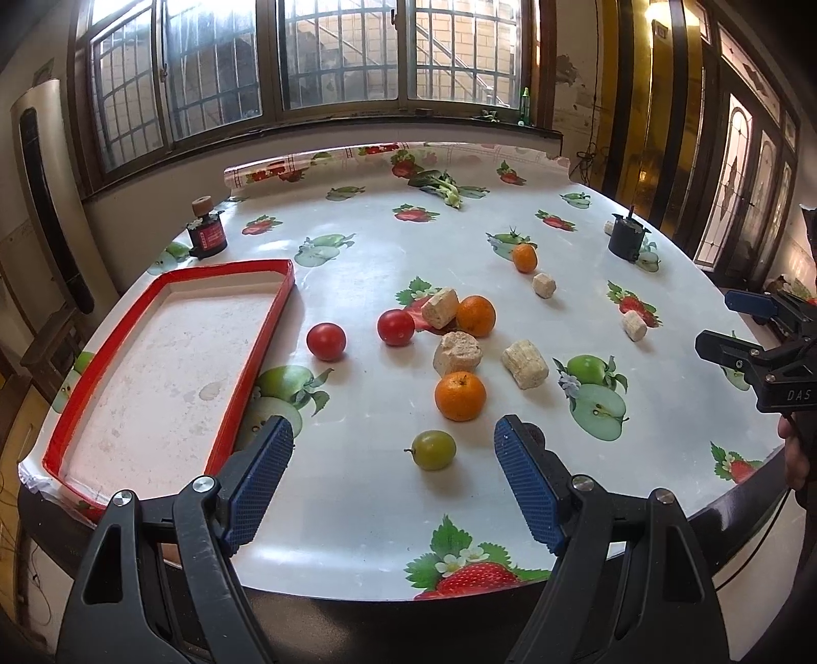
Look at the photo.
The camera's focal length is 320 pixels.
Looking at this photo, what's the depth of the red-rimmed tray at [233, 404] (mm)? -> roughly 191 millimeters
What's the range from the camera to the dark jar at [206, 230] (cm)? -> roughly 40.4 centimeters
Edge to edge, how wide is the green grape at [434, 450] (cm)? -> roughly 2.8 centimeters
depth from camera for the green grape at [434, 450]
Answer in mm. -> roughly 180 millimeters
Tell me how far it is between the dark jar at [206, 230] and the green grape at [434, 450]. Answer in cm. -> roughly 44.8 centimeters
